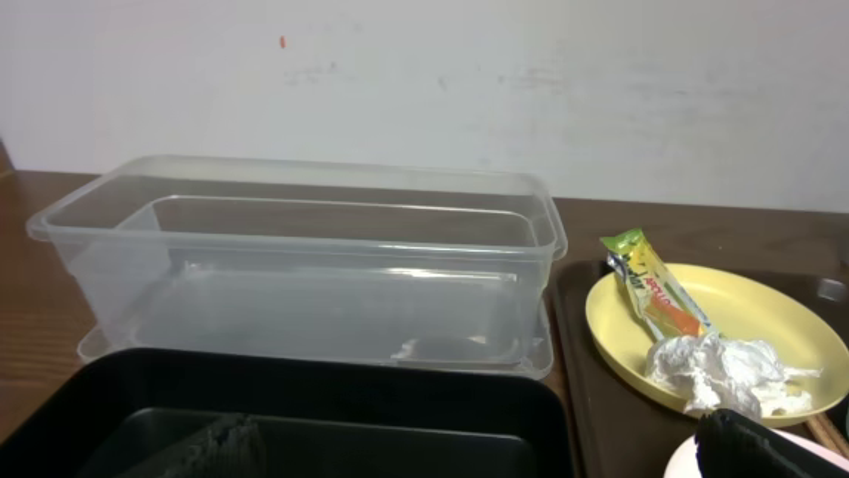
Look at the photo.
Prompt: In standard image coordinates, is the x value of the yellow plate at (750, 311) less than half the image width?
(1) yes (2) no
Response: (2) no

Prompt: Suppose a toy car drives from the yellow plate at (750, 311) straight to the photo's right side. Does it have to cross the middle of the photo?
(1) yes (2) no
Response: (2) no

